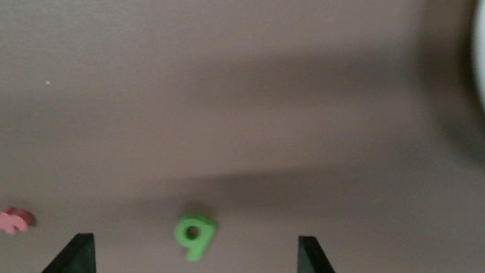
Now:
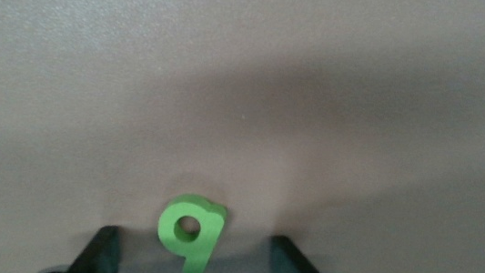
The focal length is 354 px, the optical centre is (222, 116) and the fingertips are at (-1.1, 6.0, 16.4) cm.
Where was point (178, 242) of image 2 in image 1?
[184, 239]
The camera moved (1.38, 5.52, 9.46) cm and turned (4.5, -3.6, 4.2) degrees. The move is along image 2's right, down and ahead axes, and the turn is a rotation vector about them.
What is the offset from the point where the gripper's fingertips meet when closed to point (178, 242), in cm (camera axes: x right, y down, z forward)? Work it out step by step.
Same point in image 1: (184, 239)
Lens distortion: small
Corrected for the turn = (184, 239) rotated by (-4.5, 3.6, -4.2) degrees = (216, 272)
Parallax in x = 216 - 178 = 38 px
Pixels from centre = 216 - 222 = -6 px
Depth = (focal length * move right - pixels from centre * move ahead) / parallax = (354 * 1.38 - (-6) * 9.46) / 38 = (488.52 - (-56.76)) / 38 = 545.28 / 38 = 14.3 cm
Right of the camera = (x - centre x) * depth / focal length = (178 - 222) * 14.3 / 354 = -1.8 cm
Down from the camera = (y - centre y) * depth / focal length = (242 - 116) * 14.3 / 354 = 5.1 cm
Offset = (right, down, depth) - fingertips = (-1.8, 5.1, 14.3) - (-1.1, 6.0, 16.4) = (-0.7, -0.9, -2.1) cm
Would closing now pinch that exact spot? maybe
